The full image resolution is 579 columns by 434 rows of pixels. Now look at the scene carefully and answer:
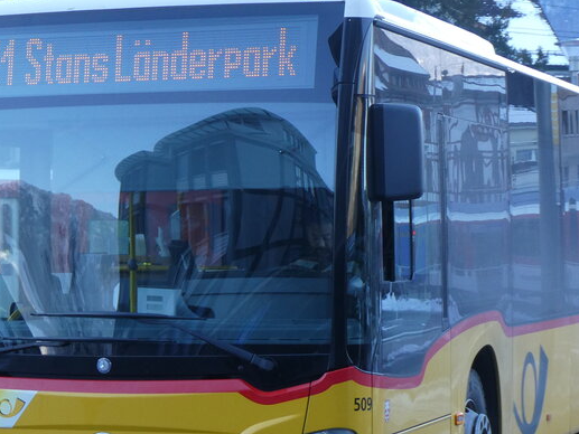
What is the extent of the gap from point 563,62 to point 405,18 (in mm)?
70957

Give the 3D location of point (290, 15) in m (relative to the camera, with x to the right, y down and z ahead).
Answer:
(0.00, -0.95, 7.78)

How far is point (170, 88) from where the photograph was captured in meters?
7.75

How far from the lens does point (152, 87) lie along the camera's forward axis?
7767 millimetres

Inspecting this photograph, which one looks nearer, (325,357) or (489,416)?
(325,357)

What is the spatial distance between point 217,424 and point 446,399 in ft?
5.75

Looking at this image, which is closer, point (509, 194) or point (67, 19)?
point (67, 19)

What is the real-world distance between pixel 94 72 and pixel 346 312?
1686mm

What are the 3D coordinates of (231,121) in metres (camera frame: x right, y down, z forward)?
(-0.27, -0.45, 7.67)

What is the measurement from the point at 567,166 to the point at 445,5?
4580 centimetres

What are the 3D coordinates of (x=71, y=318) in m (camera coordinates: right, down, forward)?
(-1.02, 0.47, 7.62)

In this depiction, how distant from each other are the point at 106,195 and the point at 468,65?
2.79 m

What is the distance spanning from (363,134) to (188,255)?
986 millimetres

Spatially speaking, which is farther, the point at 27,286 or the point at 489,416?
the point at 489,416

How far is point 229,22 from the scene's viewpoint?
7.82 meters

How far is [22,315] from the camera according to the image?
771 centimetres

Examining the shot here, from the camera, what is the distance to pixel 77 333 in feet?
24.9

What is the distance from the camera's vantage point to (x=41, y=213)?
7715mm

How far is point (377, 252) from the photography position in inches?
305

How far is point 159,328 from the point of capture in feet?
24.6

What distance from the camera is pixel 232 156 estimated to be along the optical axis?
25.0ft
